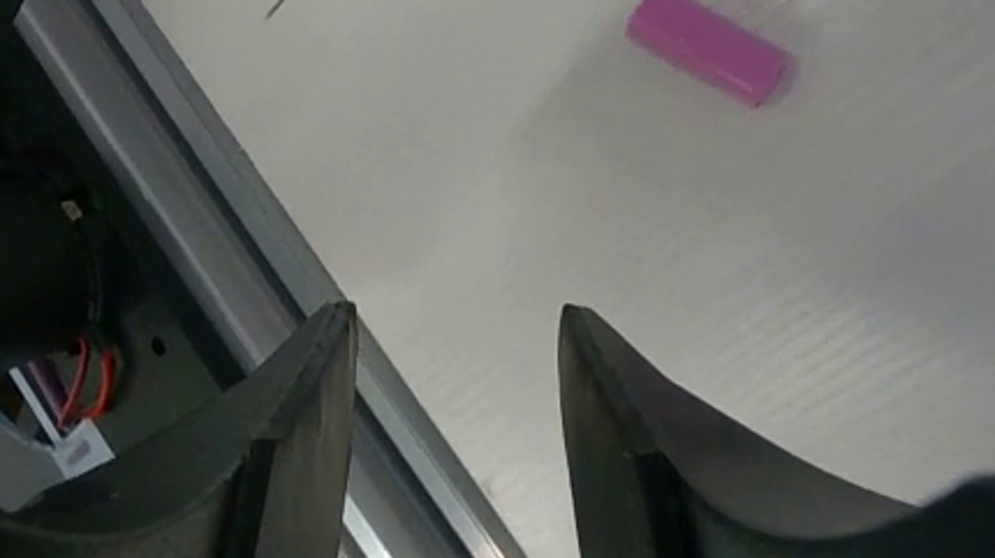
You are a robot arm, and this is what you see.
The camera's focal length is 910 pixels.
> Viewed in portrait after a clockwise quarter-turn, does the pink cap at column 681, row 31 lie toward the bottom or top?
bottom
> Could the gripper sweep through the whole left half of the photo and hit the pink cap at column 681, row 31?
no
